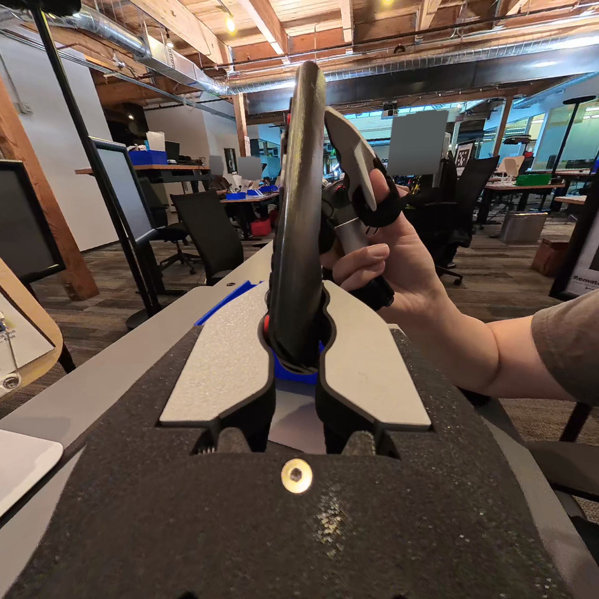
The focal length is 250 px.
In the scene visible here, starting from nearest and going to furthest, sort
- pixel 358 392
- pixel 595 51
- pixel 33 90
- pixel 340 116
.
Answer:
pixel 358 392 → pixel 340 116 → pixel 33 90 → pixel 595 51

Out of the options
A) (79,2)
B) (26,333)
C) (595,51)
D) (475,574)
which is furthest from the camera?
(595,51)

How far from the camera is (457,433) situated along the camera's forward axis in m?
0.061

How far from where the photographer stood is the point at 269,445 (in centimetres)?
33.6

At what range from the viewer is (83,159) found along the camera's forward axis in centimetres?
428.5

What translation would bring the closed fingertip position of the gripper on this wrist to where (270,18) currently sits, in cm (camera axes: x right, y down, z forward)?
(-45.5, -438.0, 378.5)

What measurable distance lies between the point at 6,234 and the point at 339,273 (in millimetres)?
920

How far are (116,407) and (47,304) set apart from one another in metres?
3.521

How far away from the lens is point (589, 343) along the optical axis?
24.8 centimetres

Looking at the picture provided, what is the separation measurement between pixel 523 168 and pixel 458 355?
5.542m

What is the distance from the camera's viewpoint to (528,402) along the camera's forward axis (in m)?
1.206

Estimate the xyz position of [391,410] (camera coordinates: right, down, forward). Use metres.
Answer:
(0.024, 0.029, 0.066)

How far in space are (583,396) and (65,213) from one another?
18.722 feet

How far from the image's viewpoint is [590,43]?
12.973 ft

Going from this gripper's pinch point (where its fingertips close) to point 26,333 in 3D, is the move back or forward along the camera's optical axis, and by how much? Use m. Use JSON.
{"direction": "forward", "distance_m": 0.155}

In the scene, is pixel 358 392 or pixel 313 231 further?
pixel 313 231

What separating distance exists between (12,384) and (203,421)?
357 mm

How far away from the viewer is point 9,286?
0.982ft

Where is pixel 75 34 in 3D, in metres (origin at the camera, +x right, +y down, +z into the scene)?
(-3.557, -4.199, 3.982)

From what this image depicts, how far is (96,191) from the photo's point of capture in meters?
4.480

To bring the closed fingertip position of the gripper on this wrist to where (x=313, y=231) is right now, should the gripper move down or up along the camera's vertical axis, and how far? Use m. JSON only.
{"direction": "up", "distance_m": 0.021}

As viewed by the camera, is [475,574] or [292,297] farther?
[292,297]

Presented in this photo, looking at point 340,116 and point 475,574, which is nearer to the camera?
point 475,574

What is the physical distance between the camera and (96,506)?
4.8 cm

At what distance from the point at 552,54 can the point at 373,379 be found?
23.914 feet

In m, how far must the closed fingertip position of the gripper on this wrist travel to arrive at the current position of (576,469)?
0.562

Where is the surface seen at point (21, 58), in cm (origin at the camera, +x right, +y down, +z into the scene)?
(-382.9, -331.4, 345.6)
